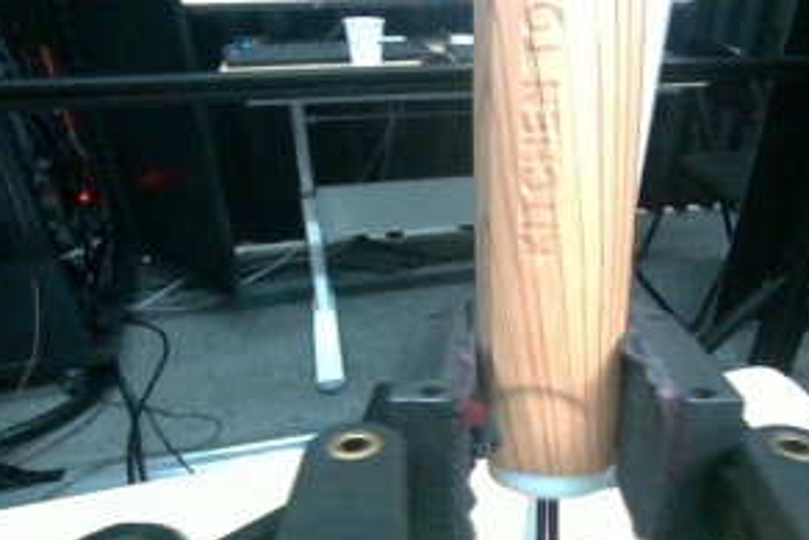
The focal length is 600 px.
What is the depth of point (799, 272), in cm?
138.5
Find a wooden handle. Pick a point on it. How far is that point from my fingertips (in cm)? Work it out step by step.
Where the fingertips would meet: at (536, 372), depth ≈ 11.4 cm
Wooden handle: at (561, 48), depth ≈ 8.2 cm
Ahead = object depth − fingertip depth = 8.2 − 11.4 = -3.2 cm
Right of the fingertips ≈ 0.1 cm
Down from the fingertips ≈ -4.6 cm
Total distance = √(ahead² + right² + down²) = √((-3.2)² + 0.1² + (-4.6)²) = 5.6 cm
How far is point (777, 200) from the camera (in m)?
1.356
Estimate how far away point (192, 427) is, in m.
1.370
